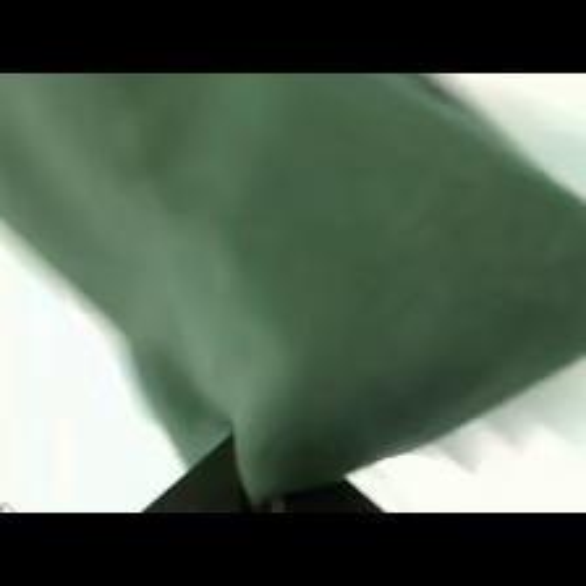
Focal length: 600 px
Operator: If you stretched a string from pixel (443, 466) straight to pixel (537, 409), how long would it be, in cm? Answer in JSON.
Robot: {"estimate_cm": 4.5}
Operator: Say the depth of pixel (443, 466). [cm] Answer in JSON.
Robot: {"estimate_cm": 20.9}
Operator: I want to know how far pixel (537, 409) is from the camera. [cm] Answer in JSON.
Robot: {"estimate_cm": 17.6}
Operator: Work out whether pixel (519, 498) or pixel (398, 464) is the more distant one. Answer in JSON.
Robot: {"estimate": "pixel (398, 464)"}
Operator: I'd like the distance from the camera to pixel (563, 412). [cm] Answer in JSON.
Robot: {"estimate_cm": 17.0}
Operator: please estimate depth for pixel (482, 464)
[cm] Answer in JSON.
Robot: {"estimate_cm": 19.6}
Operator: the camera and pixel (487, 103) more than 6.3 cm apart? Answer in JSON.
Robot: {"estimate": true}
